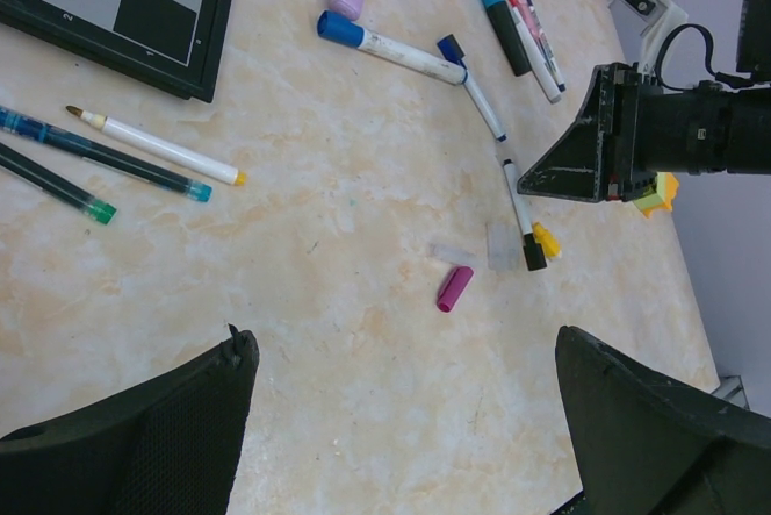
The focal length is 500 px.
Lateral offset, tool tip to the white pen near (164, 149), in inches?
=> Left: 5.0 inches
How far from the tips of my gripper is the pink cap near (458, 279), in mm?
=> About 231 millimetres
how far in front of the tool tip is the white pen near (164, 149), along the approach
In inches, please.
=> About 5.3 inches
